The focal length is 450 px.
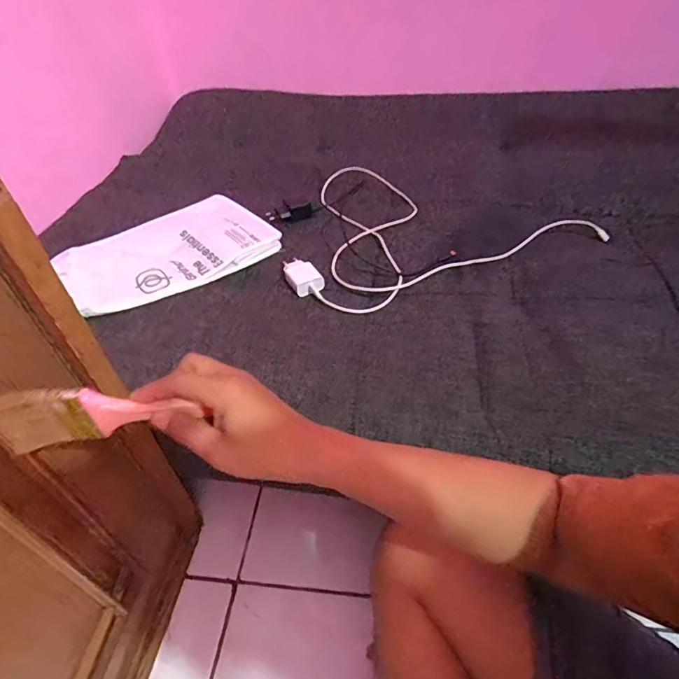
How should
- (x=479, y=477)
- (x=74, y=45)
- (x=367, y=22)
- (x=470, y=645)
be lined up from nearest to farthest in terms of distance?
(x=479, y=477) < (x=470, y=645) < (x=367, y=22) < (x=74, y=45)

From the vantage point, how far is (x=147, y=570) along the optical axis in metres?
0.59

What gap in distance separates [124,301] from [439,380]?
441 mm

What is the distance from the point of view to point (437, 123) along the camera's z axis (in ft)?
3.01

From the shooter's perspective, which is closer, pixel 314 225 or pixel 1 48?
pixel 314 225

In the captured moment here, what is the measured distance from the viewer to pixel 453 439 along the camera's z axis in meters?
0.49

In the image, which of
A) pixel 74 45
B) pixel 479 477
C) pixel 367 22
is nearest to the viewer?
pixel 479 477

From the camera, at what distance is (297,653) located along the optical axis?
60.8 centimetres

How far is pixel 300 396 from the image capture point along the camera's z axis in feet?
1.73

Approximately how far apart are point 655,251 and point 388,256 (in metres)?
0.43

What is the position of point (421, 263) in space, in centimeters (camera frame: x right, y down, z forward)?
(13.3, -12.3, 73.6)

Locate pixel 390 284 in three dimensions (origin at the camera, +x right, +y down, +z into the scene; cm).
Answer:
(7.5, -8.0, 66.2)

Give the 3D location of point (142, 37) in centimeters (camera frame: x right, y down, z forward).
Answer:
(-52.3, -80.1, 120.3)

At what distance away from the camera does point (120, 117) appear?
1.37m

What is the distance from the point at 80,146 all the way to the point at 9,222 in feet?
4.21

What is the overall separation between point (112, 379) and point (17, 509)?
0.14 m

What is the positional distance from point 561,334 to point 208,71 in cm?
124.5

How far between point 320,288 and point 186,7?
0.96 metres

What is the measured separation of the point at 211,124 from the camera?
42.91 inches

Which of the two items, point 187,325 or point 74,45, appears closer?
point 187,325

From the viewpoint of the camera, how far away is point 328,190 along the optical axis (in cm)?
88.7

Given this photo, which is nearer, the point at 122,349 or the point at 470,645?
the point at 470,645

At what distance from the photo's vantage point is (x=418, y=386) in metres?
0.52
